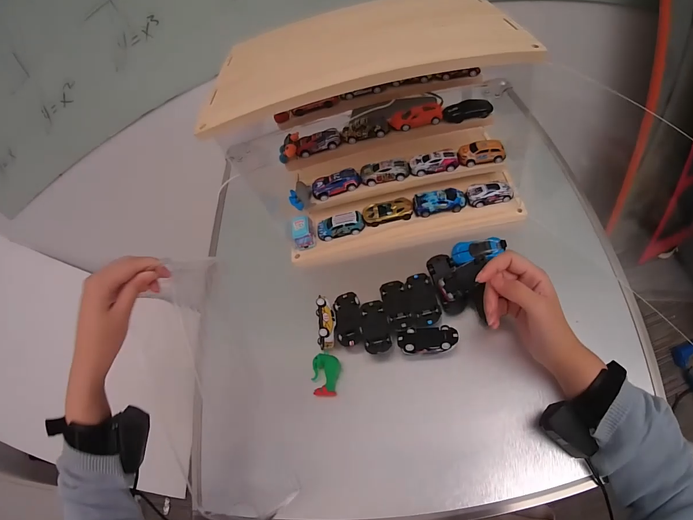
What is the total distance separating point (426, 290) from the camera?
403mm

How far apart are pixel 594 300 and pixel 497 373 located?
16.9cm

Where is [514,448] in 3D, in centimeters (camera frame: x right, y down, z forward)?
(17.5, 19.0, 29.8)

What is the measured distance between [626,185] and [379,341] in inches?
37.98

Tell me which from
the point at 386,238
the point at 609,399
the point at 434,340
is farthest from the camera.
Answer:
the point at 386,238

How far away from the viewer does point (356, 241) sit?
0.470m

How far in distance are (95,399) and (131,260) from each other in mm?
133

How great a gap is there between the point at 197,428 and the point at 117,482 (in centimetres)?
16.9

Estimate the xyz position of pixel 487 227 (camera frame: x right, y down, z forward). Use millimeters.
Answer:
(183, -44, 436)

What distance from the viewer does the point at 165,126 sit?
66.2cm

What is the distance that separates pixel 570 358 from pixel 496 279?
10.8 cm

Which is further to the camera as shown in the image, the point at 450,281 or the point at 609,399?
the point at 450,281

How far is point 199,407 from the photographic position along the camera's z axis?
42.1 cm

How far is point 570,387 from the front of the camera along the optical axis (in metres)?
0.278

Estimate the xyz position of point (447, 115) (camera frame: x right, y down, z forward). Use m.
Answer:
(0.136, -0.196, 0.439)

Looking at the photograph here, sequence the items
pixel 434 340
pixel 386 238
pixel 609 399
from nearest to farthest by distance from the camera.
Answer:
pixel 609 399 < pixel 434 340 < pixel 386 238

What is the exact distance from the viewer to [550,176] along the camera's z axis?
0.455 m

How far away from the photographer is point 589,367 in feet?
0.894

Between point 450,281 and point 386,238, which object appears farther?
point 386,238

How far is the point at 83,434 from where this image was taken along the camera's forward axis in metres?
0.232

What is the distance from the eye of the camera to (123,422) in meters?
0.265

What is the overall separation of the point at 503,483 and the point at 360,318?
0.247 metres
